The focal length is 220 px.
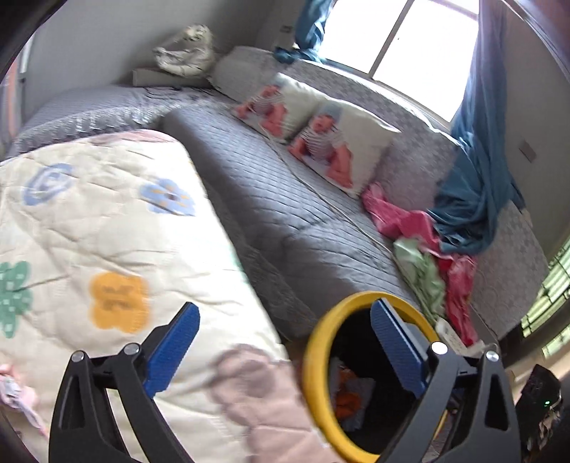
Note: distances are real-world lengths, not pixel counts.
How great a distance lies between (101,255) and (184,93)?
5.050 feet

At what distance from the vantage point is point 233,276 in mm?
241

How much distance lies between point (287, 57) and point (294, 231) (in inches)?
53.12

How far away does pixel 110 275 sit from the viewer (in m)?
0.15

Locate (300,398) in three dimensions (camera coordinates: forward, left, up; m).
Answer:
(0.172, -0.015, -0.150)

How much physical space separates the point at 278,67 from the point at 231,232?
4.237ft

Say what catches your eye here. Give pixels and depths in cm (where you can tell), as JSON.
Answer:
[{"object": "pale bag", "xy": [185, 52]}, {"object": "window", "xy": [399, 39]}, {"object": "floral quilt", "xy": [107, 232], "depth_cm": 18.0}]

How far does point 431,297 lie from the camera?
503 millimetres

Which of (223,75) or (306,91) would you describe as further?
(223,75)

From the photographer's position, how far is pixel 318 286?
48.9 cm

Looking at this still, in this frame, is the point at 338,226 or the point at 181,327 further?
the point at 338,226

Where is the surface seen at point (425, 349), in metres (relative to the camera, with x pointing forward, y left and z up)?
(0.068, -0.057, -0.043)

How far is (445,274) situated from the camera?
51.9 cm

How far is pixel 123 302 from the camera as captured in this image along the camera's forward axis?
146mm

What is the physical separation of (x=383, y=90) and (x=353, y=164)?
56.1 cm

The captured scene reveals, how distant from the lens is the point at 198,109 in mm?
928

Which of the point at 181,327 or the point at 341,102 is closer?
the point at 181,327

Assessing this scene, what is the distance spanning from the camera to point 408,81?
40.71 inches
